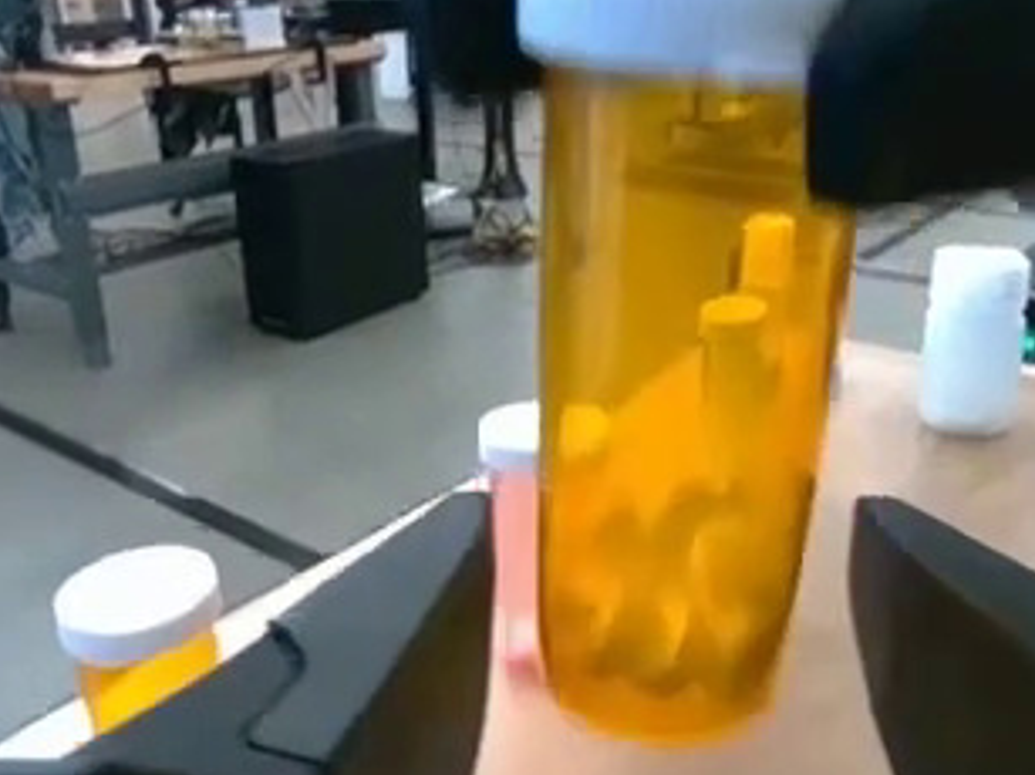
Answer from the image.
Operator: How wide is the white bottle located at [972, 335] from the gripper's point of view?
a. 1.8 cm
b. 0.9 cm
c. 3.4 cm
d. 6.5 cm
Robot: c.
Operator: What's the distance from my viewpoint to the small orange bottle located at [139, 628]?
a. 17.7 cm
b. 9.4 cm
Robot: a.
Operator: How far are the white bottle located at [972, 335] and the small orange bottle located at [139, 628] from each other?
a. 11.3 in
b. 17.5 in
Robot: a.
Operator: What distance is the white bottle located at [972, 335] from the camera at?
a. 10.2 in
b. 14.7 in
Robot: b.
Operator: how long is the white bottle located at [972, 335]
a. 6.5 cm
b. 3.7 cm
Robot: a.
